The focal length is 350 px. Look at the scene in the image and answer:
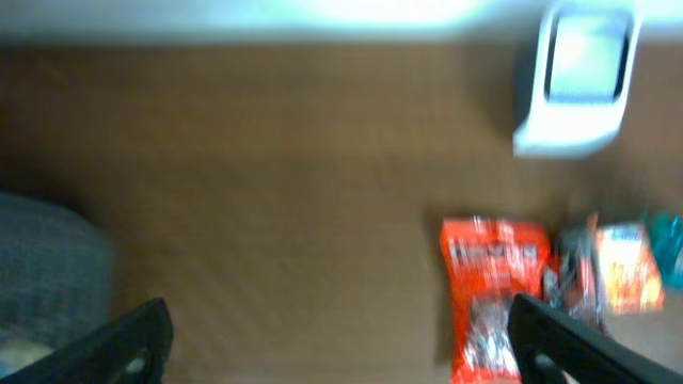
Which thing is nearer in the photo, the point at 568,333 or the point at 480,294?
the point at 568,333

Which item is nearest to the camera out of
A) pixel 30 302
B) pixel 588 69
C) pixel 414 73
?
pixel 30 302

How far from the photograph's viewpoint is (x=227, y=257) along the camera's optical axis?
0.398 metres

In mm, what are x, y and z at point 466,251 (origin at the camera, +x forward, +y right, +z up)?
(362, 129, -61)

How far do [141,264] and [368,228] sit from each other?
0.268 m

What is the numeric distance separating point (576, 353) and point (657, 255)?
0.415 meters

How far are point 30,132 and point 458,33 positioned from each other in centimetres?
54.8

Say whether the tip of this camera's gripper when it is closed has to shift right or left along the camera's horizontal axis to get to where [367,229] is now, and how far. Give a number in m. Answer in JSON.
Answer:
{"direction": "right", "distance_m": 0.029}

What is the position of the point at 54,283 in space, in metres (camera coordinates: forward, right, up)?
(0.307, -0.259, -0.081)

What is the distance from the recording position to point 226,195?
0.409 m

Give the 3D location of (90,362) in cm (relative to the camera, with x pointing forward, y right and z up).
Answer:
(6.5, -4.8, -3.2)

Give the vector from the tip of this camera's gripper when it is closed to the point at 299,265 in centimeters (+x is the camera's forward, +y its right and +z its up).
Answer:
(29.8, -4.9, -4.8)

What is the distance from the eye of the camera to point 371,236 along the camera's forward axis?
1.293 ft

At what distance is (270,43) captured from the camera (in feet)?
1.427

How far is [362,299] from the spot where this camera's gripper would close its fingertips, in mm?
302

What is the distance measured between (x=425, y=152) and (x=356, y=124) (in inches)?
3.42

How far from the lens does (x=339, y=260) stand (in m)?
0.392

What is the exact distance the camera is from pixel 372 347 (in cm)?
37.6

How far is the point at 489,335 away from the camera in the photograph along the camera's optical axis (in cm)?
34.2

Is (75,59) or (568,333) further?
(75,59)

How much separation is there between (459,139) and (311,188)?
0.183 meters

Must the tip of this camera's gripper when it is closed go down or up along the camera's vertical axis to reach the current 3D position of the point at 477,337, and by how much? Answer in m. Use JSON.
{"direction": "down", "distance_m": 0.110}

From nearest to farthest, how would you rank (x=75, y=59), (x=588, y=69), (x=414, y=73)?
(x=588, y=69)
(x=414, y=73)
(x=75, y=59)

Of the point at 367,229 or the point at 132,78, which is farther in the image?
the point at 132,78

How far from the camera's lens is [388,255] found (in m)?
0.390

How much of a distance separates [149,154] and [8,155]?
0.604 feet

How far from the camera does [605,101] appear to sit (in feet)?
1.095
